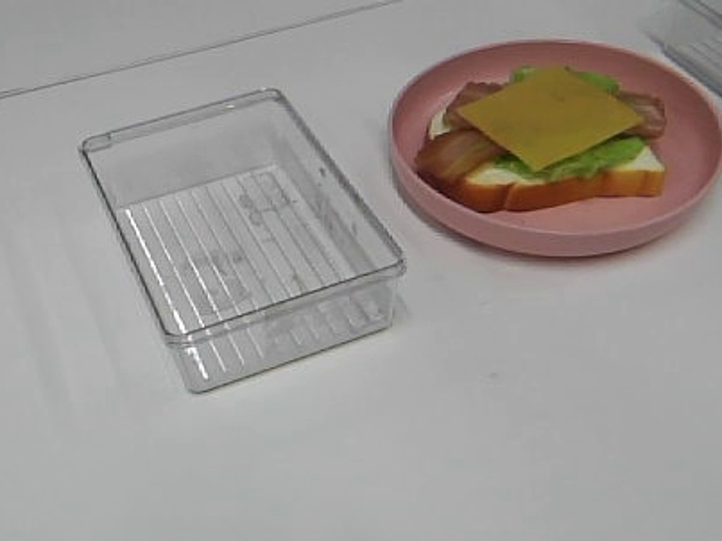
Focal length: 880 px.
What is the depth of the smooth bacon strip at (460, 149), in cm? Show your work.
Physical size: about 4.4 cm
Endpoints: (421, 174), (482, 136)
Size in pixels = sqrt((482 - 421)^2 + (174 - 136)^2) = 72 px
Distance = focal length * physical size / size in pixels = 880 * 4.4 / 72 = 53.8 cm
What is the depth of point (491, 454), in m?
0.438
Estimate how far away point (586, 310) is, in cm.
50.0
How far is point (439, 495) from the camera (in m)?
0.423
